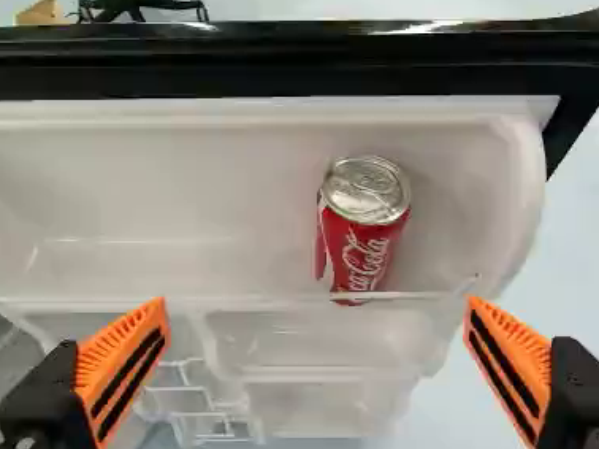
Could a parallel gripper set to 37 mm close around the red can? No.
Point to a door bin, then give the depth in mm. (75,208), 283 mm
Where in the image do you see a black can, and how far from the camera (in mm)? I can't tell, because I don't see any black can.
